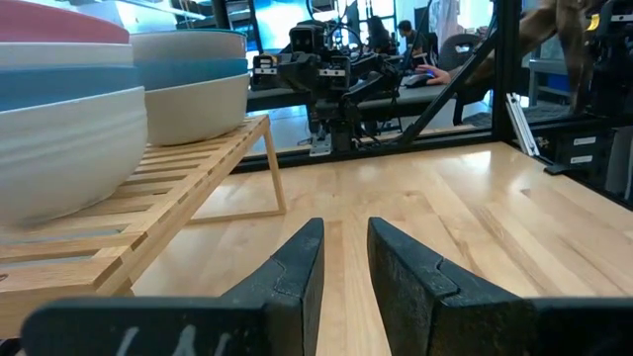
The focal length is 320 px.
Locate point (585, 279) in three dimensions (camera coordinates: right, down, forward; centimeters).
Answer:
(25.9, 9.6, 30.9)

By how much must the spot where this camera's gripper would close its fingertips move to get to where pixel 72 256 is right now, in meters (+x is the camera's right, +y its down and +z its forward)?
(-0.134, 0.019, 0.049)

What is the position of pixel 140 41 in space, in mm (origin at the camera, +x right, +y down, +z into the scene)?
(-171, -134, 304)

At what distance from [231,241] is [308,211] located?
0.132 m

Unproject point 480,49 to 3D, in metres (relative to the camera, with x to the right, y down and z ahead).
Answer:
(0.335, -0.273, 0.662)

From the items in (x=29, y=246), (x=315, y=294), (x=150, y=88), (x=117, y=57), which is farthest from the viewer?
(x=150, y=88)

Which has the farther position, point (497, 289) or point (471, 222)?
point (471, 222)

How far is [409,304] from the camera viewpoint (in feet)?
0.230

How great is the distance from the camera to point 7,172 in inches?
6.53

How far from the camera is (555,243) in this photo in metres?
0.364

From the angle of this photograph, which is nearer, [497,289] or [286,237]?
[497,289]

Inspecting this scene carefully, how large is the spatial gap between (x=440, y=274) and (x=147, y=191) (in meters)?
0.226

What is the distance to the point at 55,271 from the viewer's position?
144 mm

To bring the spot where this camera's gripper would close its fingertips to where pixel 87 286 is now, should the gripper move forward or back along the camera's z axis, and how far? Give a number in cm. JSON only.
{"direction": "forward", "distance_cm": 2.6}

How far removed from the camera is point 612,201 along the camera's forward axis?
431 millimetres

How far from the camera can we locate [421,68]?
131.0cm

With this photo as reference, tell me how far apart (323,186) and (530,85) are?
142.58 inches

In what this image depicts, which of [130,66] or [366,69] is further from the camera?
[366,69]

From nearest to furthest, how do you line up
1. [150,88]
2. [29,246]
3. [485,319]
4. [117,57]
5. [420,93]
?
[485,319], [29,246], [117,57], [150,88], [420,93]

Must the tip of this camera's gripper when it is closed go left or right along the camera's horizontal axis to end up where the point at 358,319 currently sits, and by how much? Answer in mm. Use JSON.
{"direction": "right", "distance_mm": 27}

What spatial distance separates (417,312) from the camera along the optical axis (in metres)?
0.066

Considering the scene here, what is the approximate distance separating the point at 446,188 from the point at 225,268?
1.225 feet

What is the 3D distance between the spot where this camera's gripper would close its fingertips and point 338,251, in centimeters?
31.4

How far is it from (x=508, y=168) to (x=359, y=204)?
0.941 ft

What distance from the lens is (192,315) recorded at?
34mm

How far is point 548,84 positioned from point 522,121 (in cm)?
315.9

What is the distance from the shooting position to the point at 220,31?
340 mm
